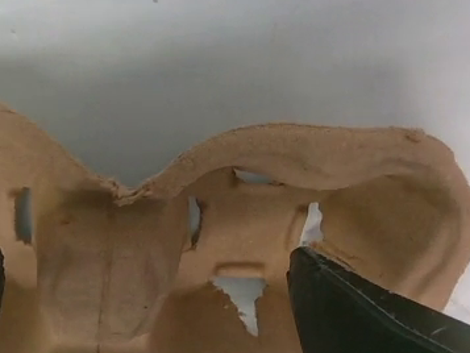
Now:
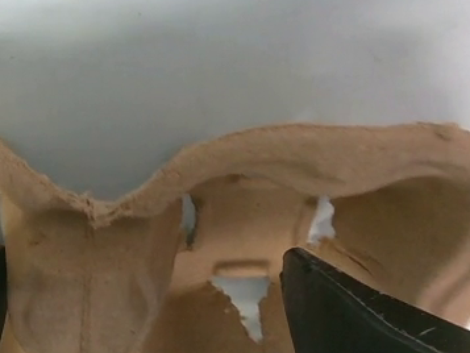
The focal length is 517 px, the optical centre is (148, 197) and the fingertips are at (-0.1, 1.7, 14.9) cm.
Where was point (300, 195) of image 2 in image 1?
[293, 201]
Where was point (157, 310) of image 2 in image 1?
[167, 290]
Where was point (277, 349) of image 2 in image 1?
[271, 342]
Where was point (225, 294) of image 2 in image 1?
[225, 293]
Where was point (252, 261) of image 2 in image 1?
[249, 263]
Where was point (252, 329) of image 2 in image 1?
[249, 324]
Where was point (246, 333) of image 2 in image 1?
[244, 328]
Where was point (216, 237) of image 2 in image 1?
[217, 239]
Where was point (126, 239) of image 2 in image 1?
[143, 220]
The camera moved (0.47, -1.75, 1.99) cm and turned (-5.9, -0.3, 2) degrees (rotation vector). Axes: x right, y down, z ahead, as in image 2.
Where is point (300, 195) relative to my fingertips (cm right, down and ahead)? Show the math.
Match in image 1: (293, 201)
Lens distortion: small
With the camera's turn undone = (293, 201) rotated by (5.9, 0.3, -2) degrees = (296, 142)
Disparity in y = 142 - 195 = -53 px
Pixels from centre = 142 - 197 = -55 px
Depth = (focal length · move down - pixels from centre · move ahead) / disparity = (517 · (-1.75) - (-55) · 1.99) / (-53) = (-904.75 - (-109.45)) / (-53) = -795.3 / (-53) = 15.0 cm
Right of the camera = (x - centre x) · depth / focal length = (300 - 148) · 15.0 / 517 = 4.4 cm
Down from the camera = (y - centre y) · depth / focal length = (195 - 197) · 15.0 / 517 = -0.1 cm
Offset = (right, down, depth) - fingertips = (4.4, -0.1, 15.0) - (-0.1, 1.7, 14.9) = (4.5, -1.8, 0.1) cm
Would the fingertips close on that exact spot? maybe
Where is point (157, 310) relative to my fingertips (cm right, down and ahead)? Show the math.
Match in image 1: (167, 290)
Lens distortion: small
With the camera's turn undone = (167, 290) rotated by (5.9, 0.3, -2) degrees = (172, 235)
Disparity in y = 235 - 310 = -75 px
Pixels from centre = 235 - 197 = 38 px
Depth = (focal length · move down - pixels from centre · move ahead) / disparity = (517 · (-1.75) - 38 · 1.99) / (-75) = (-904.75 - 75.62) / (-75) = -980.37 / (-75) = 13.1 cm
Right of the camera = (x - centre x) · depth / focal length = (157 - 148) · 13.1 / 517 = 0.2 cm
Down from the camera = (y - centre y) · depth / focal length = (310 - 197) · 13.1 / 517 = 2.9 cm
Offset = (right, down, depth) - fingertips = (0.2, 2.9, 13.1) - (-0.1, 1.7, 14.9) = (0.3, 1.2, -1.8) cm
Would the fingertips close on that exact spot? yes
